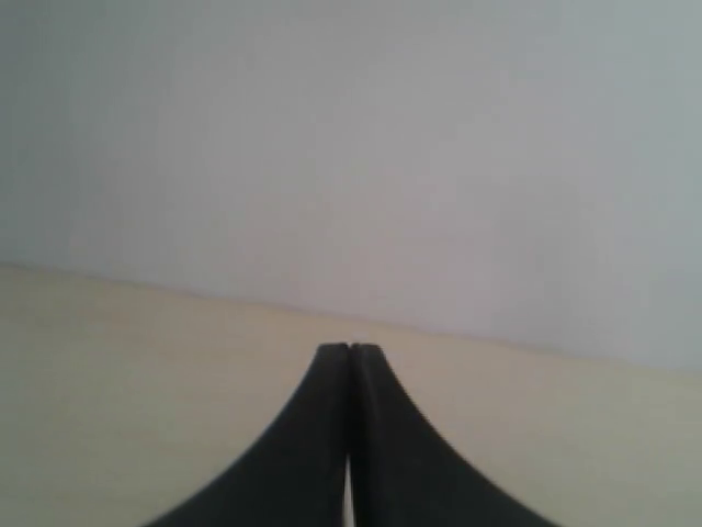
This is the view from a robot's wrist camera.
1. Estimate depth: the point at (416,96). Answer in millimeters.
Roughly 637 millimeters from the viewpoint.
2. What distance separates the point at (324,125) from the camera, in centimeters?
Looks like 64.0 centimeters.
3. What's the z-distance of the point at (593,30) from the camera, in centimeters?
Depth: 62.8 centimeters.
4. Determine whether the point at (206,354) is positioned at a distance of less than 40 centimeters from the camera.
No
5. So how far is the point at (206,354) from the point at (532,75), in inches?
Looks like 19.1 inches.
